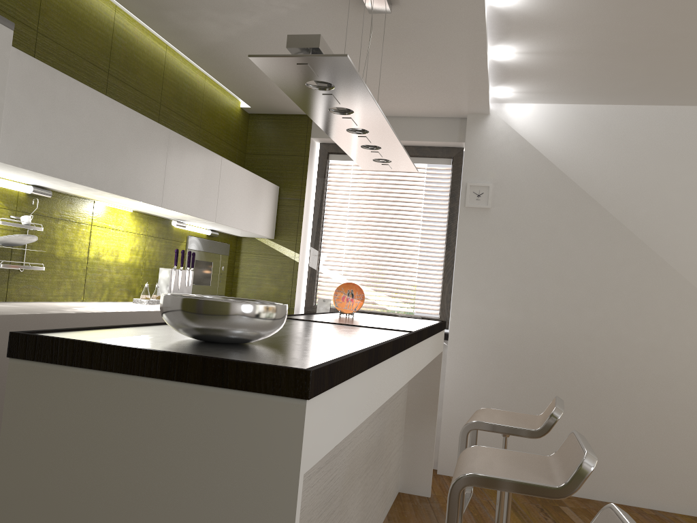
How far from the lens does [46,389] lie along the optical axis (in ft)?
4.04

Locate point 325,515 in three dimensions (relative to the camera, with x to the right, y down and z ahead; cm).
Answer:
(-8, 89, 211)

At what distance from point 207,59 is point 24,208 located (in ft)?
5.34

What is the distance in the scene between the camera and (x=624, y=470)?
4.10 m

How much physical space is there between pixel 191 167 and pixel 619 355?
10.2 ft

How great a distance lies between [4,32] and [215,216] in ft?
6.40

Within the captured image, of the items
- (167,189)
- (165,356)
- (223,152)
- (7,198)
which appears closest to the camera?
(165,356)

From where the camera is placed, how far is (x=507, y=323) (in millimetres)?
4349

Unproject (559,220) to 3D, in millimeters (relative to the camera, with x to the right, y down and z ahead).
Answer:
(1504, -289, 4310)

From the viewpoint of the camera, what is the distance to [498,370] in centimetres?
434

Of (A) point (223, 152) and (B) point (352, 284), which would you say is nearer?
(B) point (352, 284)

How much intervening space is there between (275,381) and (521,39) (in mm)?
2894

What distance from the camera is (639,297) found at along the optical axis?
4153mm

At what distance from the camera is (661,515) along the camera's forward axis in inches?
156

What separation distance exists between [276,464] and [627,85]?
146 inches

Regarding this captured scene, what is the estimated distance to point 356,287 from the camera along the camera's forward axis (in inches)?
135

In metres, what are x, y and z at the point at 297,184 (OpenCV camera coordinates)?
(-0.42, -0.63, 4.92)

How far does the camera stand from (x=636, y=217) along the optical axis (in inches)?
165

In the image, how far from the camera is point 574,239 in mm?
4278

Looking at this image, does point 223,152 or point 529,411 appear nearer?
point 529,411

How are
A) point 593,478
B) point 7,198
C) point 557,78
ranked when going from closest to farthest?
1. point 7,198
2. point 557,78
3. point 593,478

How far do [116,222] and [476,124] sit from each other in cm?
263

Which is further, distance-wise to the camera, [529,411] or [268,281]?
[268,281]
